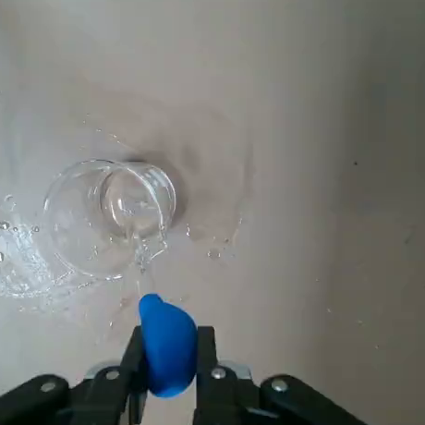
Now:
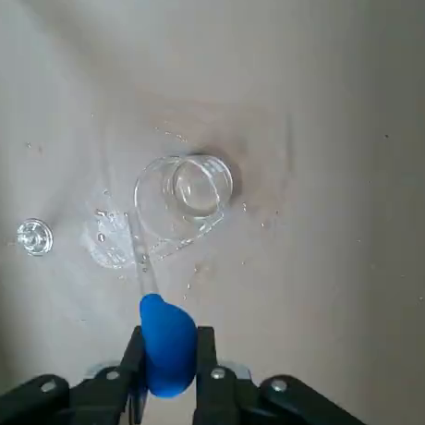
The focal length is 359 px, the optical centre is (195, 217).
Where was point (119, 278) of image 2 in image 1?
[19, 311]
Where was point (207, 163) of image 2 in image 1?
[148, 173]
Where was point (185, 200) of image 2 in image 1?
[114, 218]
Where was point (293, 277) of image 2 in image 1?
[239, 318]
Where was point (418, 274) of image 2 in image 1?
[375, 320]
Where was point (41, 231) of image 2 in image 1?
out of view
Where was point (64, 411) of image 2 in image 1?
on the gripper
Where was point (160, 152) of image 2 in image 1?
[87, 154]
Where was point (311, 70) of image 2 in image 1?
[280, 77]
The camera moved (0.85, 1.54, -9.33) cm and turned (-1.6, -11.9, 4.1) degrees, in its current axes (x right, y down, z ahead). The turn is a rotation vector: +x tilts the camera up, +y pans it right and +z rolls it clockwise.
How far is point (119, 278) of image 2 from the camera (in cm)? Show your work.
Match in image 1: (19, 311)
Lens distortion: small
Corrected for the turn = (19, 311) rotated by (1.6, 11.9, -4.1) degrees = (111, 303)
Disparity in y = 303 - 278 = 25 px
Pixels from centre = 303 - 217 = 86 px
Depth = (focal length * move down - pixels from centre * move ahead) / disparity = (359 * 1.54 - 86 * (-9.33)) / 25 = (552.86 - (-802.38)) / 25 = 1355.24 / 25 = 54.2 cm
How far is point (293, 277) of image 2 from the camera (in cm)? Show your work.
Match in image 1: (239, 318)
Lens distortion: small
Corrected for the turn = (239, 318) rotated by (1.6, 11.9, -4.1) degrees = (324, 306)
Disparity in x = 324 - 293 = 31 px
Pixels from centre = 324 - 195 = 129 px
Depth = (focal length * move right - pixels from centre * move ahead) / disparity = (359 * 0.85 - 129 * (-9.33)) / 31 = (305.15 - (-1203.57)) / 31 = 1508.72 / 31 = 48.7 cm
